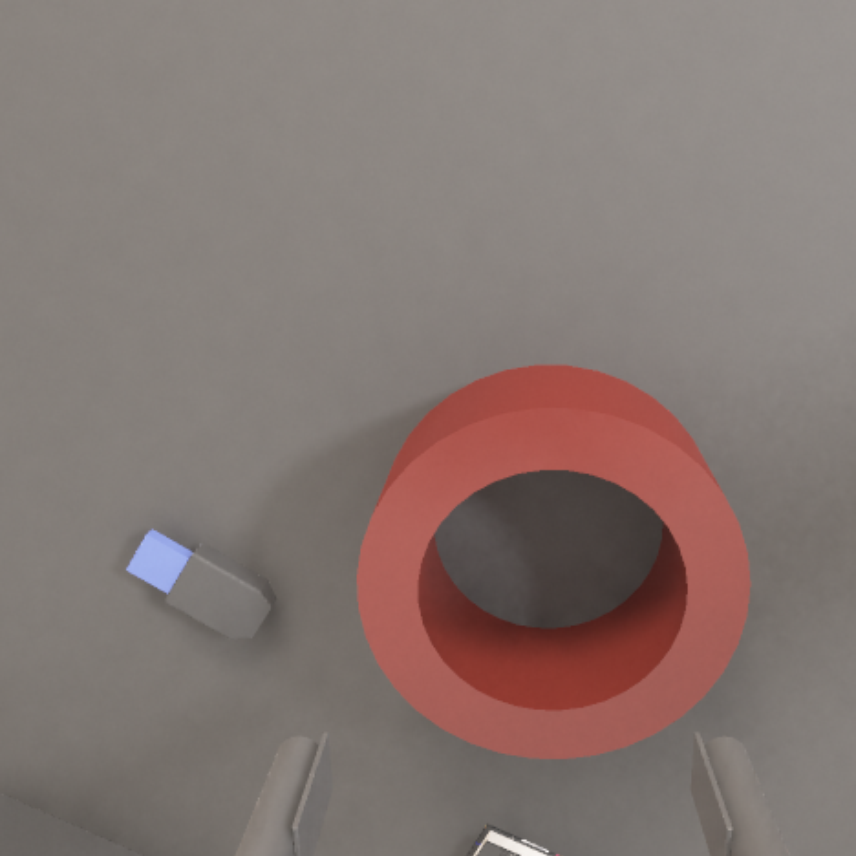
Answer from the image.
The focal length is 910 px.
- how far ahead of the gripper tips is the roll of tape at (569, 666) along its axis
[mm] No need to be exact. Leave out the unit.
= 105
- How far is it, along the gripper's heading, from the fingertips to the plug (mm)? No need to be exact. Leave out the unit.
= 121
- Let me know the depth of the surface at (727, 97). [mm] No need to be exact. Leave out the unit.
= 255
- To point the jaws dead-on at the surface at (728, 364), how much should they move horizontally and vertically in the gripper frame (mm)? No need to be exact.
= right by 68 and up by 55
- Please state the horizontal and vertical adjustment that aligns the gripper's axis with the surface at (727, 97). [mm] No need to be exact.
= right by 60 and up by 131
